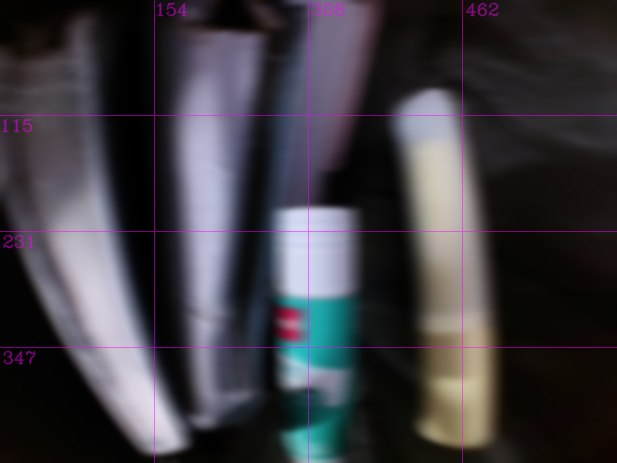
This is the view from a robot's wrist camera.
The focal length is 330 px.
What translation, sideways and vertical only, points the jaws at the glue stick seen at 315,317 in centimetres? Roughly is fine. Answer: Left by 0cm; up by 4cm
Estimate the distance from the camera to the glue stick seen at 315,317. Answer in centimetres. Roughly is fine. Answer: 7cm
